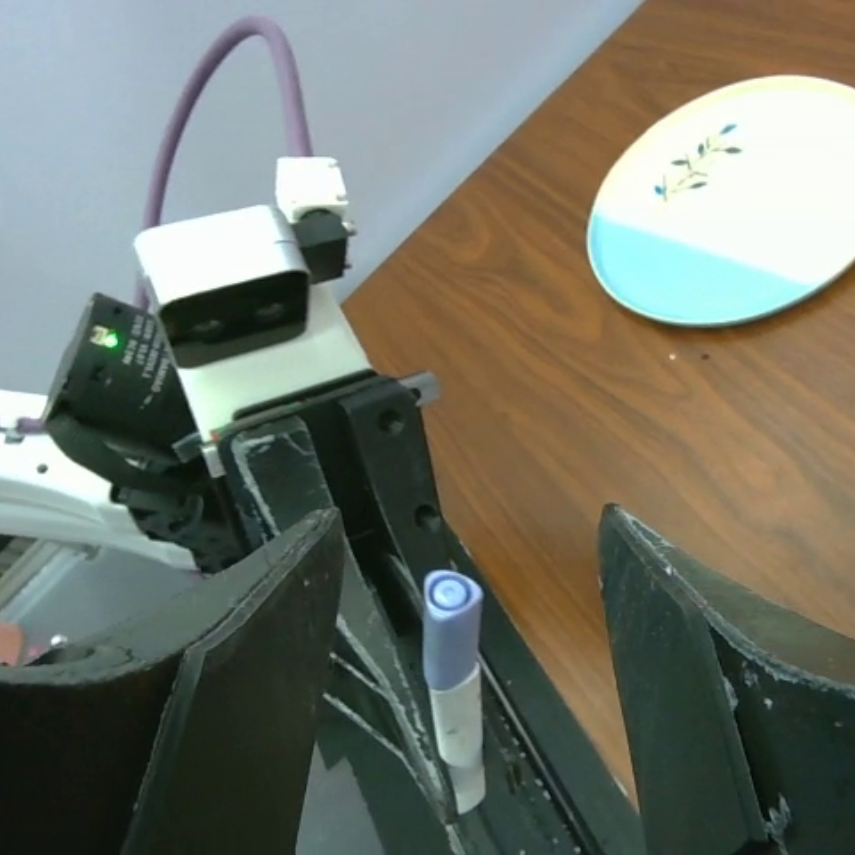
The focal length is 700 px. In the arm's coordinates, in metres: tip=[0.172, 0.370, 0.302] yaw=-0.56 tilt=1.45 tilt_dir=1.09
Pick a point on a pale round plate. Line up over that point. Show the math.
Pale round plate: pixel (754, 195)
Going straight down, the gripper lands at: (754, 721)
Gap right in the image ≈ 0.072 m
Gap up in the image ≈ 0.332 m
Image right, in the arm's axes = (cos(yaw), sin(yaw)) = (cos(-0.56), sin(-0.56)) = (0.847, -0.531)
Image up, in the arm's axes = (-sin(yaw), cos(yaw)) = (0.531, 0.847)
Move = gap right × image right + gap up × image up = 0.072 × (0.847, -0.531) + 0.332 × (0.531, 0.847) = (0.237, 0.243) m
New position = tip + move = (0.172, 0.370) + (0.237, 0.243) = (0.409, 0.613) m
Length of the move = √(0.237² + 0.243²) = 0.339 m
Already lined up (within 0.02 m)? 0.339 ≥ 0.02, so no
